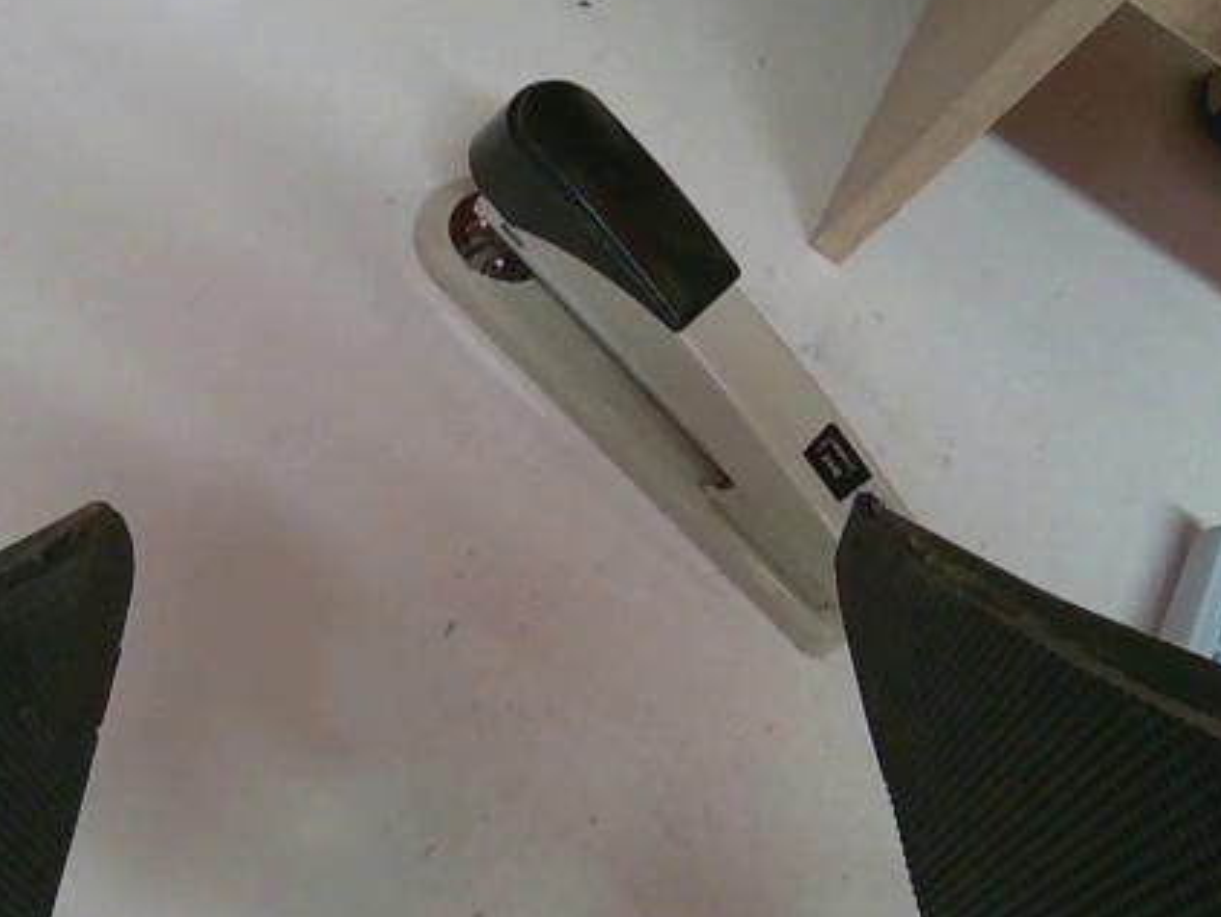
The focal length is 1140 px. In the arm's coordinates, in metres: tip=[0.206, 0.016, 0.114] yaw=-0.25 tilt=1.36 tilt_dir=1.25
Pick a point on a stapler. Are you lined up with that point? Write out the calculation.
Stapler: pixel (568, 247)
Going straight down, the gripper lands at: (332, 696)
Error right in the picture ≈ 0.039 m
Error up in the picture ≈ 0.094 m
Picture right, in the arm's axes = (cos(yaw), sin(yaw)) = (cos(-0.25), sin(-0.25)) = (0.969, -0.247)
Picture up, in the arm's axes = (-sin(yaw), cos(yaw)) = (0.247, 0.969)
Move = error right · picture right + error up · picture up = 0.039 · (0.969, -0.247) + 0.094 · (0.247, 0.969) = (0.061, 0.081) m
New position = tip + move = (0.206, 0.016) + (0.061, 0.081) = (0.267, 0.097) m
Distance to move = √(0.061² + 0.081²) = 0.101 m
Lined up (within 0.02 m)? 0.101 ≥ 0.02, so no
